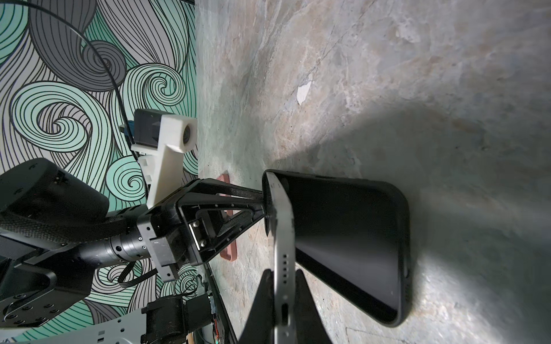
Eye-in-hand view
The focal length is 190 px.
the black soft-walled phone case at pixel (399, 252) alignment move from the gripper's centerline	6.0 cm to the right, then 0.7 cm up
the black soft-walled phone case at pixel (399, 252) along-axis distance ahead of gripper	0.8 cm
